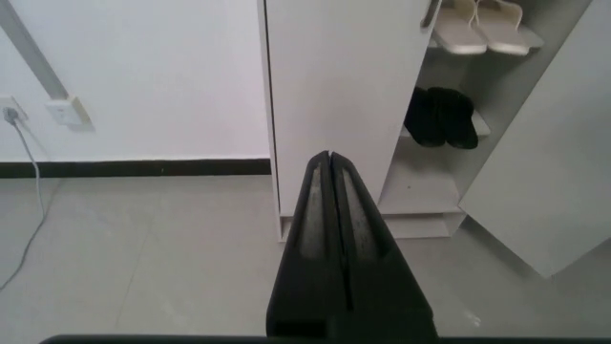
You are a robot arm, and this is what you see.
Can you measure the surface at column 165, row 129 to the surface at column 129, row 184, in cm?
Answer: 28.9 centimetres
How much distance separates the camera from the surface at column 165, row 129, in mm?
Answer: 1016 millimetres
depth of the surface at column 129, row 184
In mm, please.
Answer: 1138 millimetres
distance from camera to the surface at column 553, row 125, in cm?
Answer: 62.6 centimetres
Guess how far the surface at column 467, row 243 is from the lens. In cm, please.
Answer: 103.4 centimetres
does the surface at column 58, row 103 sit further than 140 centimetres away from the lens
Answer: No
